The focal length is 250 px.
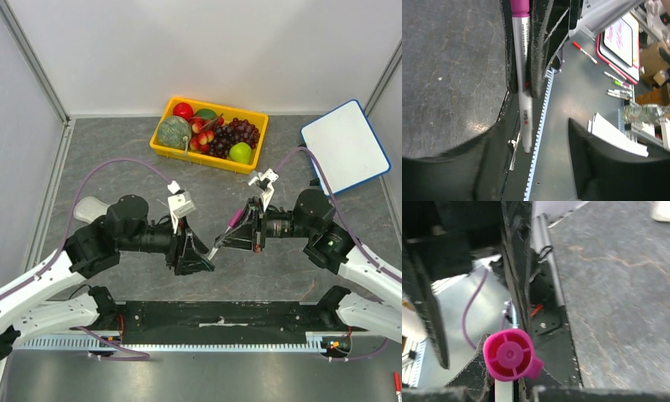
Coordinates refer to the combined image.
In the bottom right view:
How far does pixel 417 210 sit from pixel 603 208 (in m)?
0.551

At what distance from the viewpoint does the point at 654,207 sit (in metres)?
0.513

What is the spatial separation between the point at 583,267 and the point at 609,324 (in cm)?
15.5

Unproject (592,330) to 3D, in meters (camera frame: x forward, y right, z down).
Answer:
(0.455, 0.099, 0.051)

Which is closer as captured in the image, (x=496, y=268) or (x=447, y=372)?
(x=496, y=268)

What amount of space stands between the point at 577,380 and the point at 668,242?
11.41 inches

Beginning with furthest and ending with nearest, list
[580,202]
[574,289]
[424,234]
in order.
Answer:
[580,202] > [574,289] > [424,234]

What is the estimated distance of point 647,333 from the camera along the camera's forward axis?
1.306ft

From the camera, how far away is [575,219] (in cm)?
65.6

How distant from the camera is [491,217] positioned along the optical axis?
156mm

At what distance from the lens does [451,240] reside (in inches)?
6.58

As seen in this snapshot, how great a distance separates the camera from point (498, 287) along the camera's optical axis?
686mm

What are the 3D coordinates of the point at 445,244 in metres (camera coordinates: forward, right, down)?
(0.168, -0.062, -0.039)

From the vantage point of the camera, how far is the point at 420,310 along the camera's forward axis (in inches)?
6.08

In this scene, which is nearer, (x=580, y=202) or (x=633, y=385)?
(x=633, y=385)

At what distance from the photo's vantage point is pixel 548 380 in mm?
85

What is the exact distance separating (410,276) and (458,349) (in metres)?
0.529
